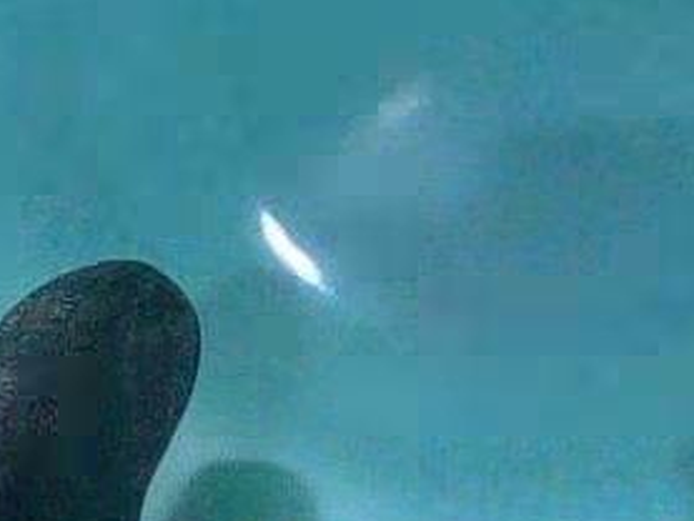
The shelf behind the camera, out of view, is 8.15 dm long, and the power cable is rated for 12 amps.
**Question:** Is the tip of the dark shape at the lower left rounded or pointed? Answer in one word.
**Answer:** Rounded

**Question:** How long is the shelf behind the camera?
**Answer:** 8.15 dm

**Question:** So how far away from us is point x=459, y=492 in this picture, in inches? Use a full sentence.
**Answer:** Point x=459, y=492 is at a depth of 4.6in.

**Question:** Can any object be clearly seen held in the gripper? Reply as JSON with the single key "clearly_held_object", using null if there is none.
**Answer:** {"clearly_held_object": null}

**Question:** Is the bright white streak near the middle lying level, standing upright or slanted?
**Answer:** Slanted, down to the right

